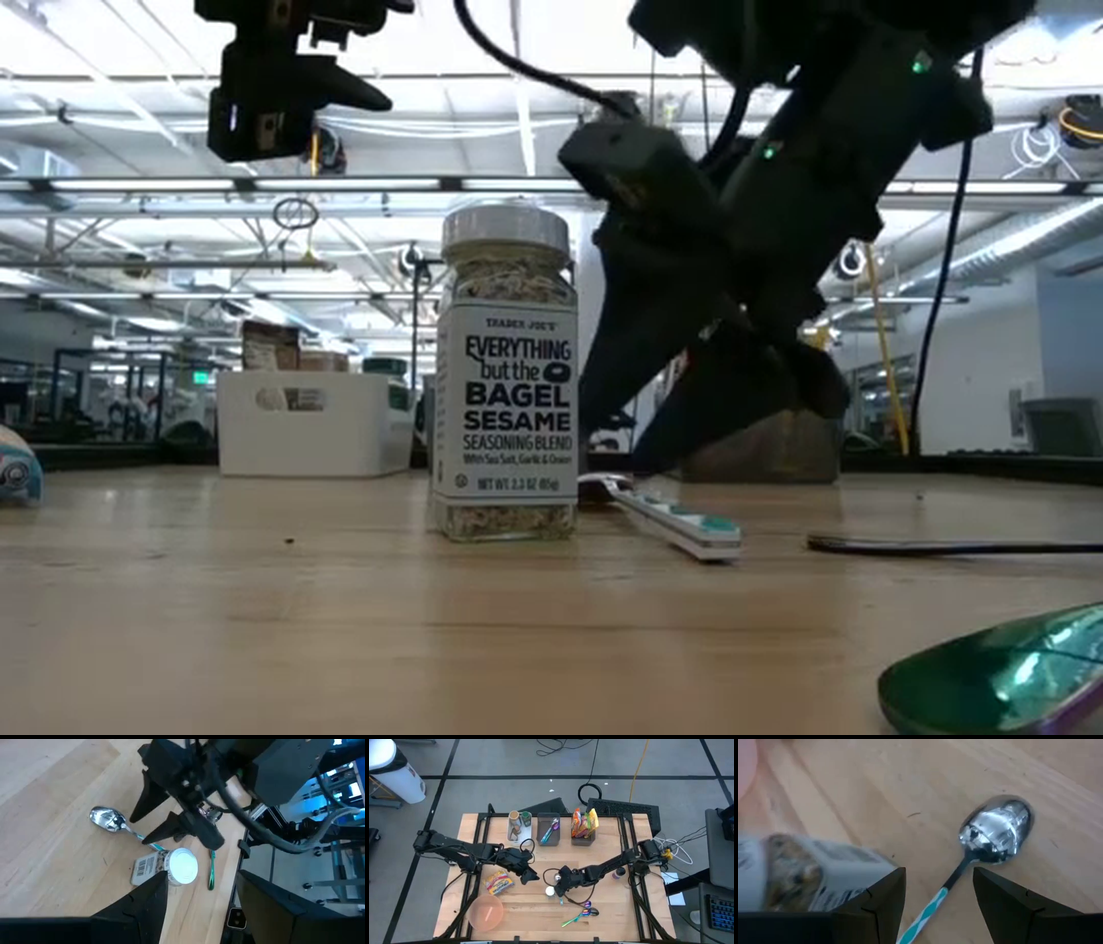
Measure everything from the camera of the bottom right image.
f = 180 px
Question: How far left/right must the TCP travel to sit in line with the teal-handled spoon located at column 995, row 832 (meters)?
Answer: Right: 0.035 meters.

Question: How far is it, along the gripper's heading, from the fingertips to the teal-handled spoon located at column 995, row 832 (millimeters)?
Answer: Approx. 11 millimeters.

